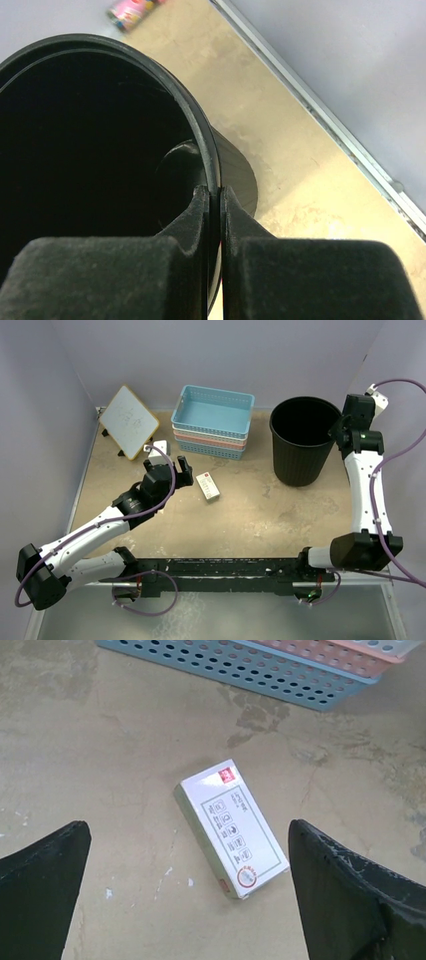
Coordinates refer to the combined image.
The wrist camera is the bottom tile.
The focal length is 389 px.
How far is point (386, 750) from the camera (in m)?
0.464
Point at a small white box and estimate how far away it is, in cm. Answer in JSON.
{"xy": [232, 840], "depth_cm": 33.3}
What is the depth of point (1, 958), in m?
0.083
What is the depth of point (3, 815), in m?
0.320
